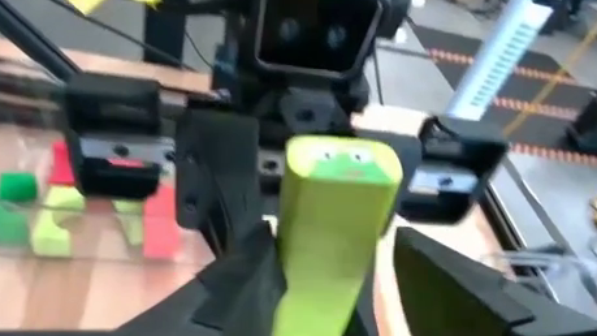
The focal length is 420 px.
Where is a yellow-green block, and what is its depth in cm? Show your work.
Position in the image: (51, 240)
Edge pixels: (48, 256), (66, 186)
Apparent size = √((66 − 48)² + (256 − 186)²) = 72 px
True size ≈ 6.8 cm
Distance = focal length × true size / apparent size = 420 × 6.8 / 72 = 39.7 cm
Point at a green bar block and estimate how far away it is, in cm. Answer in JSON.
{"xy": [16, 188], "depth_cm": 39.7}
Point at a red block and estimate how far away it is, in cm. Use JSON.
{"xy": [160, 231], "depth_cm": 40.7}
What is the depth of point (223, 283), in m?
0.072
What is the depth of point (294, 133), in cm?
17.8
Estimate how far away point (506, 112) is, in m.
2.968
